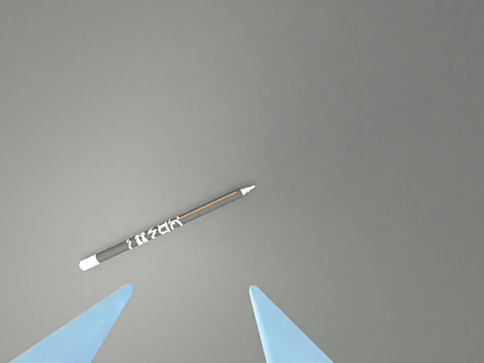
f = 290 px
- Is the surface at (447, 305) left or right of the gripper, and by how much?
[A] 0.20m to the left
[B] 0.20m to the right
- [B]
- Is the pen at pixel (165, 227) still farther away than 0.05m along the line the tool tip is pointing?
[A] No
[B] Yes
- [B]
- Looking at this frame, should the TCP go left to align with the pen at pixel (165, 227)?
[A] Yes
[B] No
- [A]
- Check: the surface at (10, 98) lies to the left of the end effector?
[A] Yes
[B] No
- [A]
